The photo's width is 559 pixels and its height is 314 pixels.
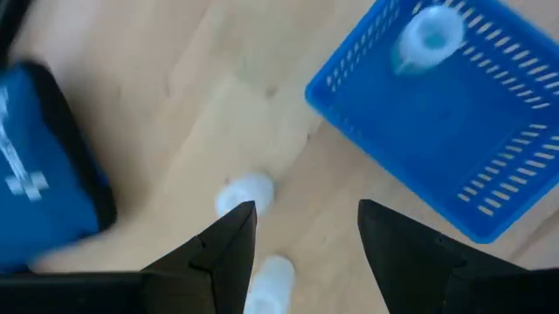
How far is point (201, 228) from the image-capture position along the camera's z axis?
278 mm

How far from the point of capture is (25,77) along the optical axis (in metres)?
0.238

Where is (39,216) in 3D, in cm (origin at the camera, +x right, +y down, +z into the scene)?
(-19.8, 4.6, 22.9)

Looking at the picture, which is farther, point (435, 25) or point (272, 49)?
point (272, 49)

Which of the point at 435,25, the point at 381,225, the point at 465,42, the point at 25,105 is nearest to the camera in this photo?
the point at 381,225

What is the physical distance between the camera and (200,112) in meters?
0.264

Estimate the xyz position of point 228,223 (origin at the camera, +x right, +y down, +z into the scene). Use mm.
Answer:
(-16, 19, 83)

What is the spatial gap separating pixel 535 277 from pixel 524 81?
0.216 metres

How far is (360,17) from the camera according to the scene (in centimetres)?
22.8

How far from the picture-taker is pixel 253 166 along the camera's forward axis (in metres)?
0.260

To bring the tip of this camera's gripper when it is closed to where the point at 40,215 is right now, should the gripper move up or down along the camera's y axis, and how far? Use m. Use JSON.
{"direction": "down", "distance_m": 0.026}

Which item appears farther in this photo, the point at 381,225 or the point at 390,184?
the point at 390,184

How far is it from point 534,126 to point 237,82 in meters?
0.235

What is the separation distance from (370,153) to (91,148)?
0.908ft

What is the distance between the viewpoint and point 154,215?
0.939 feet

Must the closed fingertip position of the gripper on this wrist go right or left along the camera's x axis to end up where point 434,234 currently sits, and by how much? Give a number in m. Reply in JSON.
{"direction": "right", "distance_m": 0.030}

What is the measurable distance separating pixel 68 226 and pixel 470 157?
13.26 inches

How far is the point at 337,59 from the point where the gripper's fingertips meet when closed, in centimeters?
11.2

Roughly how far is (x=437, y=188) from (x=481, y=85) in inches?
3.38

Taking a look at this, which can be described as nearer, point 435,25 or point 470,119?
point 435,25

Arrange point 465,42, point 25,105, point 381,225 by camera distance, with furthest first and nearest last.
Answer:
point 25,105 → point 465,42 → point 381,225

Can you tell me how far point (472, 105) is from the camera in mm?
218

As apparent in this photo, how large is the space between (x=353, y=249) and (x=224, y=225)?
0.650 ft

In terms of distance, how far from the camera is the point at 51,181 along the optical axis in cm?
22.5

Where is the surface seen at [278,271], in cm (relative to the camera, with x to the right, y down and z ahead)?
(-0.3, 9.2, 23.1)

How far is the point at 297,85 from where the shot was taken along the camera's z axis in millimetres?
244

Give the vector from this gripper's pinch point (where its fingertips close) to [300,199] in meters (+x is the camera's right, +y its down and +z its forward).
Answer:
(0.006, 0.016, 0.146)
